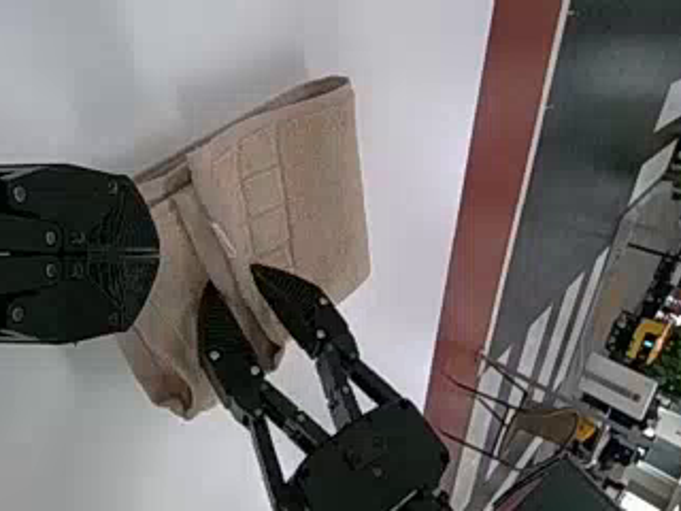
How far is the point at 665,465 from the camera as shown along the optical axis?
8.787m

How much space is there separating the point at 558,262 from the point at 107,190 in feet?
15.778

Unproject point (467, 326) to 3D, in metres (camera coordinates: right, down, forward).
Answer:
(0.886, 0.502, 3.304)

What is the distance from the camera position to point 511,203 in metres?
3.086

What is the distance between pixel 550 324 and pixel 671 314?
575.0 centimetres

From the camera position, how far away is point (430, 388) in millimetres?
3197

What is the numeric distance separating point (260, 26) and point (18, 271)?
0.243 meters

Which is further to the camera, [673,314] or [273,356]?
[673,314]

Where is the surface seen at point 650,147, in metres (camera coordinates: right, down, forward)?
(3.726, -1.299, 5.738)

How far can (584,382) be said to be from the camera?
269.90 inches

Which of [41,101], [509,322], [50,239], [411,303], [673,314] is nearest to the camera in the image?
[50,239]

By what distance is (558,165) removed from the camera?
3504mm

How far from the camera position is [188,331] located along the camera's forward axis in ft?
0.985

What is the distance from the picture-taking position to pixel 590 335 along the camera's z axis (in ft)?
22.378

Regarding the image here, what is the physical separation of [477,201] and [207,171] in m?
2.594

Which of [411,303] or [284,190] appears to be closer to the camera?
[284,190]

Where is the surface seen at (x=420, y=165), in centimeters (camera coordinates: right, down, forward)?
(8.6, -9.8, 50.5)

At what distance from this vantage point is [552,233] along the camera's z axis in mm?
3991

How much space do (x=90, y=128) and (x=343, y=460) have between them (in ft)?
0.740

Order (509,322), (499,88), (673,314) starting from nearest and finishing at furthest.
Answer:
(499,88) → (509,322) → (673,314)

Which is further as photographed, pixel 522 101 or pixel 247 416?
pixel 522 101

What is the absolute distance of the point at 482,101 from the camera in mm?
2315

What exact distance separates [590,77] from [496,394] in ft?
8.971
